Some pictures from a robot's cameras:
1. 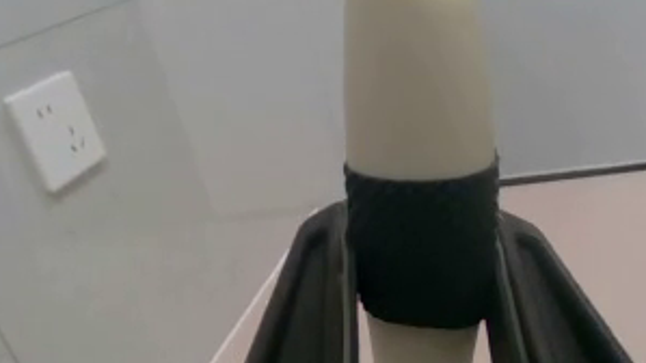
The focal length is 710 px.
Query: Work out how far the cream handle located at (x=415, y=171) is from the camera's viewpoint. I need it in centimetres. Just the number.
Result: 9.9
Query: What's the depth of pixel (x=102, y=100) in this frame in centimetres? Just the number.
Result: 69.8
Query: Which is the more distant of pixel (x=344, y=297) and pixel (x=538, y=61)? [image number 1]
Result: pixel (x=538, y=61)
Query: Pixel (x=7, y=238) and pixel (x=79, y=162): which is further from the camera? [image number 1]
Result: pixel (x=79, y=162)
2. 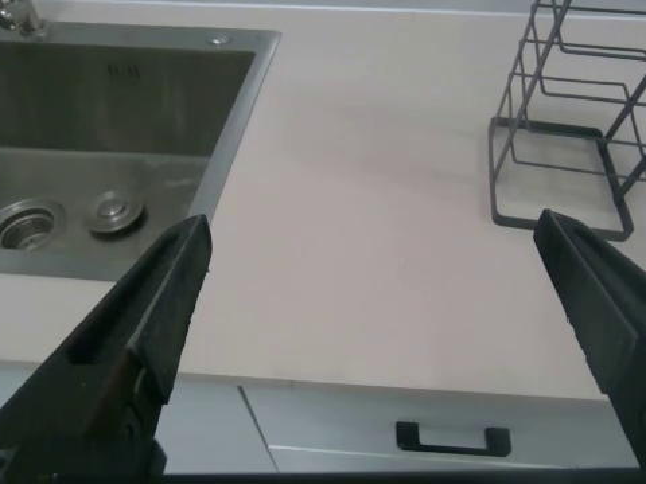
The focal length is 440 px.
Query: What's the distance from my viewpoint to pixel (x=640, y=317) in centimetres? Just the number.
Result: 8.2
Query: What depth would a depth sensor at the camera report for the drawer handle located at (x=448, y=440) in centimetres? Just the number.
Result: 39.4
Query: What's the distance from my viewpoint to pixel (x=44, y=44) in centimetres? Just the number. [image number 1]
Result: 63.7
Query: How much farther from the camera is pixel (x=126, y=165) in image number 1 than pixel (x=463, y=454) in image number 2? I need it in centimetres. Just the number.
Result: 33.2
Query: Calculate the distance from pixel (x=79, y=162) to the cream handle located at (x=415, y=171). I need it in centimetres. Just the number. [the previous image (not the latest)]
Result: 59.8
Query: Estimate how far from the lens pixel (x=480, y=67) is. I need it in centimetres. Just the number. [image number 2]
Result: 55.2
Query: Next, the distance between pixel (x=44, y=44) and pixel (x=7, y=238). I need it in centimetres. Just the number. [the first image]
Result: 17.8
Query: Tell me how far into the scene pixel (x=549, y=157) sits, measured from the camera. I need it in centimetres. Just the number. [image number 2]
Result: 43.9
